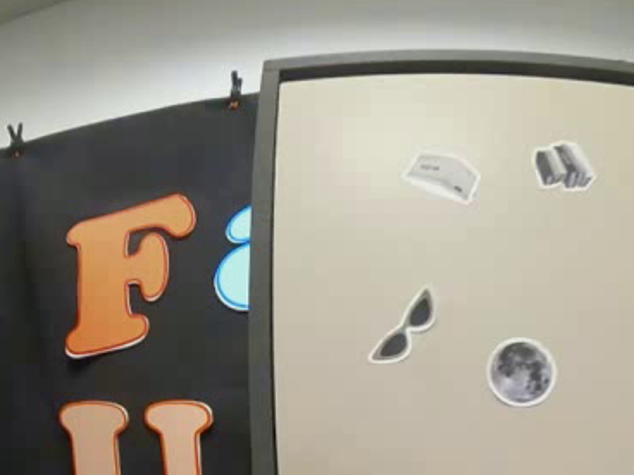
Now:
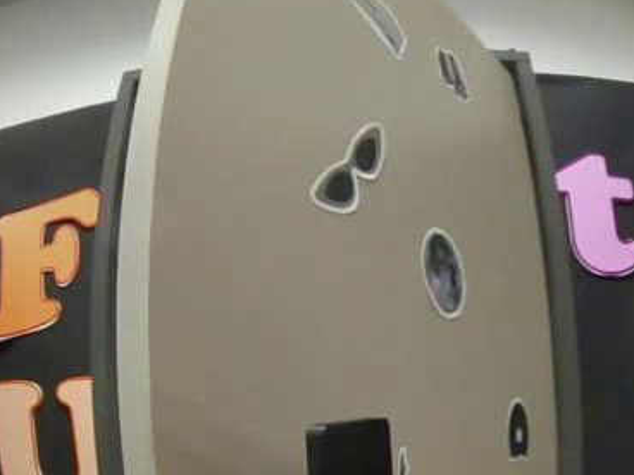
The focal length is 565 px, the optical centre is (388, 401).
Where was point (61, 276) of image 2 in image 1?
[149, 289]
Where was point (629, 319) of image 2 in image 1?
out of view
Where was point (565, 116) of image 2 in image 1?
out of view
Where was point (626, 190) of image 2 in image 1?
out of view
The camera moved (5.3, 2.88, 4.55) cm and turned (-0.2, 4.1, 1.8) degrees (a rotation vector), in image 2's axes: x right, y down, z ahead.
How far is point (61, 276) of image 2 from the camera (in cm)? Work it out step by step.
Match in image 1: (149, 289)
Lens distortion: too large to triangulate
Estimated depth: about 80.8 cm
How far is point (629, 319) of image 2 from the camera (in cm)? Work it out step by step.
Match in image 1: out of view, so can't triangulate
Estimated depth: about 87.5 cm
